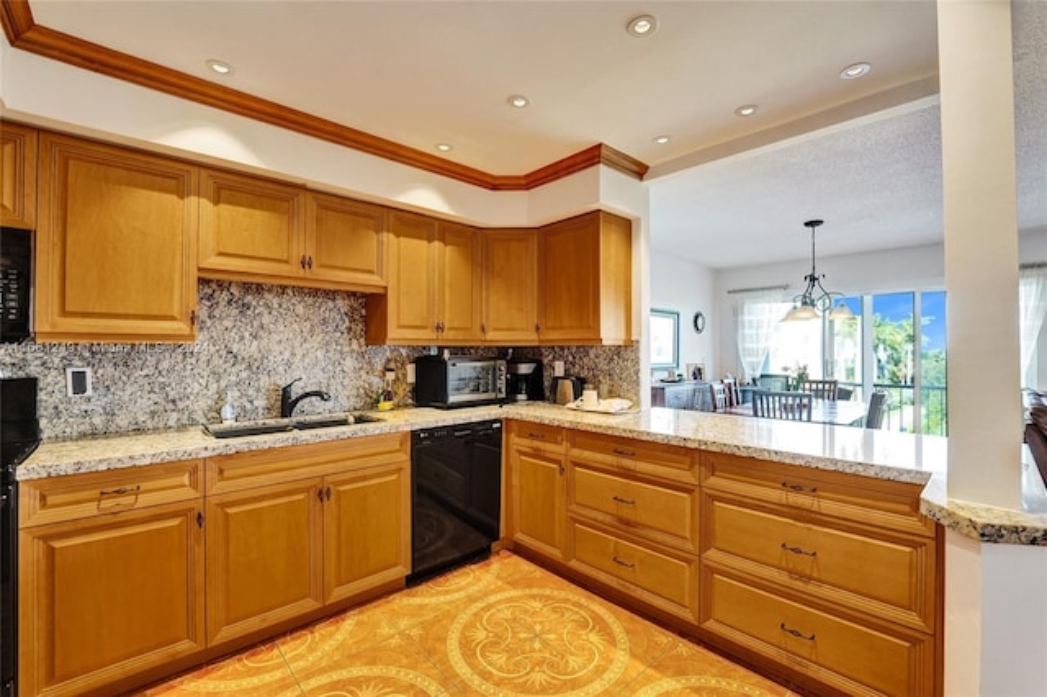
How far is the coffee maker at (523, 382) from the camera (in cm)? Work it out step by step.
Edges: (525, 358), (525, 400)
Physical size ≈ 31.8 cm
Size in pixels = 400 - 358 = 42 px
Focal length ≈ 460 px
Depth = focal length * physical size / size in pixels = 460 * 31.8 / 42 = 348.3 cm
